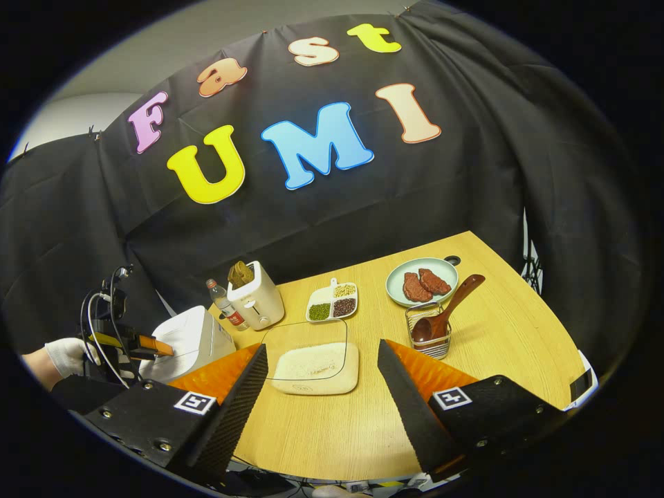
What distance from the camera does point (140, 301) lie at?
0.811m

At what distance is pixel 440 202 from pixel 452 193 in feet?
0.225

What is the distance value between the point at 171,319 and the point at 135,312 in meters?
0.617

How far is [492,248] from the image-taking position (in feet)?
2.598

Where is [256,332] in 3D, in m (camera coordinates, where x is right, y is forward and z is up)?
(-0.229, 0.615, -0.289)

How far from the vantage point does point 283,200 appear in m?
0.811

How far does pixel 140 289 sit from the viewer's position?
2.638ft

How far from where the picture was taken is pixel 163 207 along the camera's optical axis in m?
0.781

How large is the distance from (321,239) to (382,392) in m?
0.659

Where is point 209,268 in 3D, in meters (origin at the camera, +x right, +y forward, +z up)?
(-0.563, 0.920, -0.098)

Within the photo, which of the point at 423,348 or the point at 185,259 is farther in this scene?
the point at 185,259

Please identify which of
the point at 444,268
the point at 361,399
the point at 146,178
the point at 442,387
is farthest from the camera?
the point at 146,178

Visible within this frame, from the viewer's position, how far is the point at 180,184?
2.487 ft

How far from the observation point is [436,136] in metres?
0.677

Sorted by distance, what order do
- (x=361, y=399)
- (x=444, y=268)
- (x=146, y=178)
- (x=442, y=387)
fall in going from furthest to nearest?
(x=146, y=178)
(x=444, y=268)
(x=361, y=399)
(x=442, y=387)

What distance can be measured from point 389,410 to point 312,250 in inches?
27.83

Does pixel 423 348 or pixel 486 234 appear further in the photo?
pixel 486 234

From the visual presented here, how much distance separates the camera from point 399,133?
0.693m

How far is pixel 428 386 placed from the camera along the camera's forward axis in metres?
0.080

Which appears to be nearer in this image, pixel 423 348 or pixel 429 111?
pixel 423 348

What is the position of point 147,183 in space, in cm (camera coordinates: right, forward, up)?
(-83.3, 71.8, 34.9)

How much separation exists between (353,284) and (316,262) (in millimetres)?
268

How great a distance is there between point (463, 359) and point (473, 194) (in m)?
0.704
